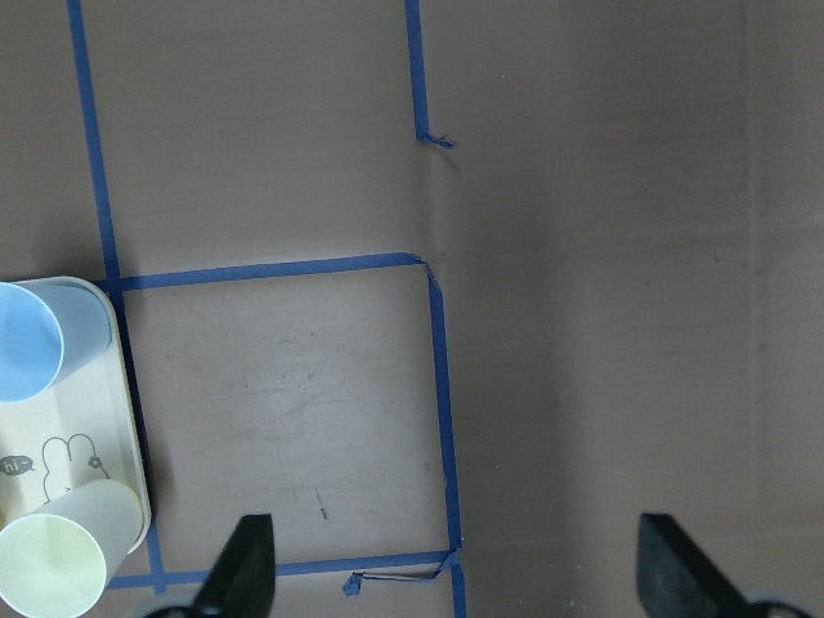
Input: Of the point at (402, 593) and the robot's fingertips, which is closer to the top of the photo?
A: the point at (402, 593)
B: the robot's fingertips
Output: B
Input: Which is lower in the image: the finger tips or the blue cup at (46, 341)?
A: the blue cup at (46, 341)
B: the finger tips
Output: B
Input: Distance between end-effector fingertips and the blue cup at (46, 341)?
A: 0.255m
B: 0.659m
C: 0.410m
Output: C
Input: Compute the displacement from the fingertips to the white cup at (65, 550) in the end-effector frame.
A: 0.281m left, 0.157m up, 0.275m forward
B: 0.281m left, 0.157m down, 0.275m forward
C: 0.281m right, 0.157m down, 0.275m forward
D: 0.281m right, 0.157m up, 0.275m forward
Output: B
